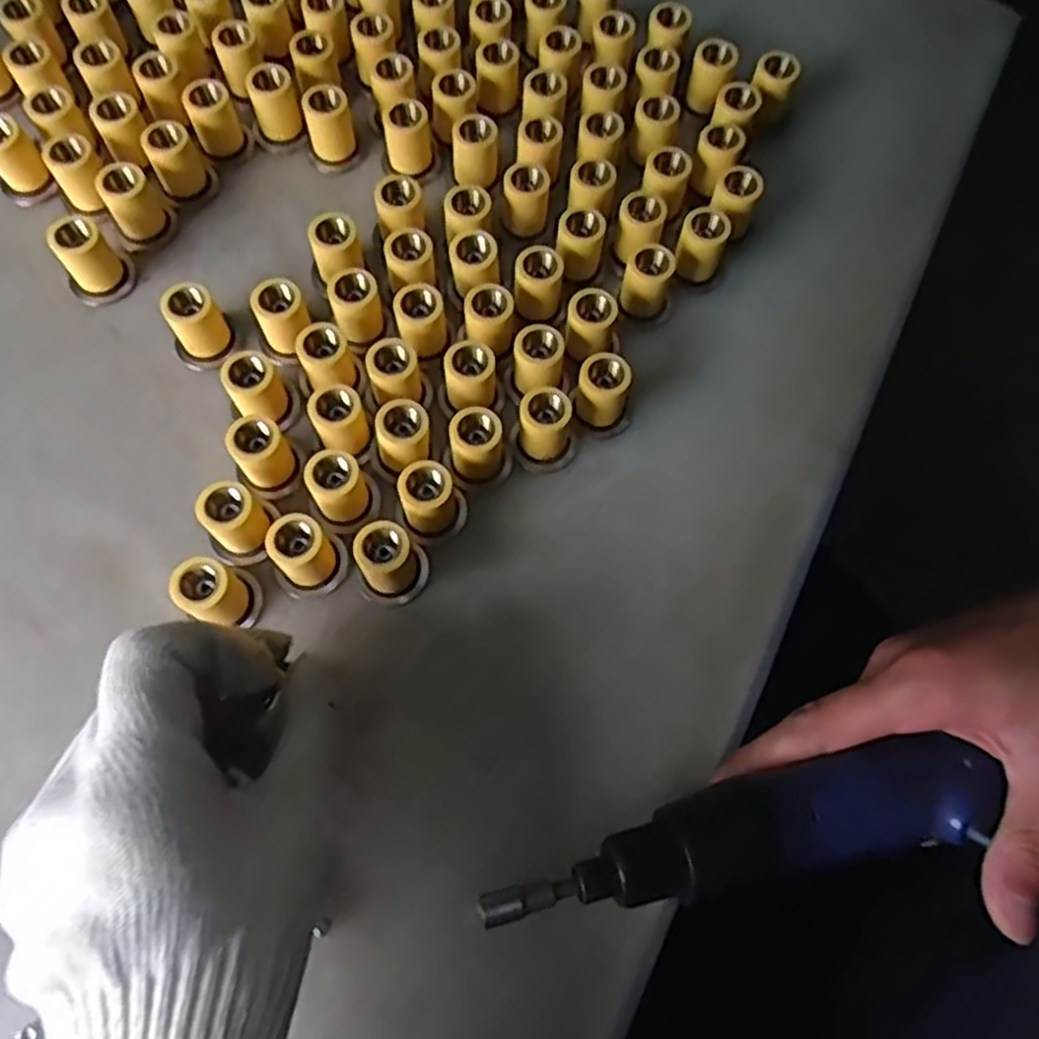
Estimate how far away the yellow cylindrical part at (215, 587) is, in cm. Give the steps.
Edge pixels: (169, 579), (264, 602)
True span ≈ 3.9 cm
Span in the image = sqrt((264 - 169)^2 + (602 - 579)^2) = 98 px
Focal length ≈ 770 px
Depth = focal length * true span / span in the image = 770 * 3.9 / 98 = 30.6 cm
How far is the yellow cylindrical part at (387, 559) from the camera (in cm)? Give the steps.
Edge pixels: (387, 520), (387, 598)
True span ≈ 3.2 cm
Span in the image = 598 - 520 = 78 px
Depth = focal length * true span / span in the image = 770 * 3.2 / 78 = 31.6 cm
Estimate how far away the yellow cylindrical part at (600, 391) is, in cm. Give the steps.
Edge pixels: (604, 352), (604, 430)
True span ≈ 3.5 cm
Span in the image = 430 - 352 = 78 px
Depth = focal length * true span / span in the image = 770 * 3.5 / 78 = 34.6 cm
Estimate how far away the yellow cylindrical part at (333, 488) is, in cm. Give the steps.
Edge pixels: (319, 451), (357, 522)
True span ≈ 3.4 cm
Span in the image = sqrt((357 - 319)^2 + (522 - 451)^2) = 81 px
Depth = focal length * true span / span in the image = 770 * 3.4 / 81 = 32.3 cm
